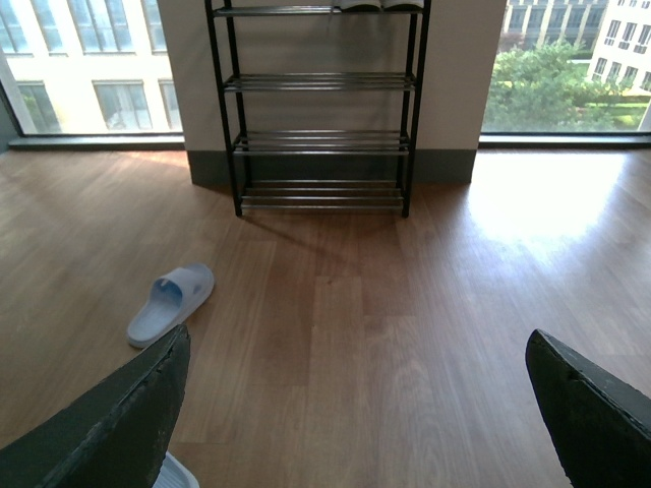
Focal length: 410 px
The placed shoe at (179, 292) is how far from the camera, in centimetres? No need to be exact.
84 centimetres

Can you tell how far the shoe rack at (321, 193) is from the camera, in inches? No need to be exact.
52 inches

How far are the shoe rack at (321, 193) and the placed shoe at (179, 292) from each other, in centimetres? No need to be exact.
62 centimetres

